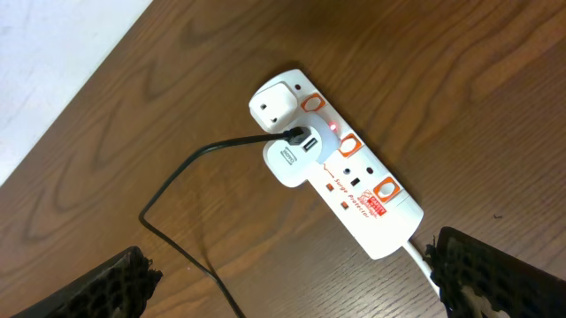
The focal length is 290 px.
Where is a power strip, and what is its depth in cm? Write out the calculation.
Position in the image: (366, 197)
Edge pixels: (259, 89), (397, 248)
Apparent size = sqrt((397 - 259)^2 + (248 - 89)^2) = 211 px
Actual size ≈ 20.6 cm
Distance from the camera = focal length * actual size / apparent size = 290 * 20.6 / 211 = 28.3 cm
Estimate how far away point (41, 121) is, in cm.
42.9
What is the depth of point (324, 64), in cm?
30.9
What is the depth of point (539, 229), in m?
0.248
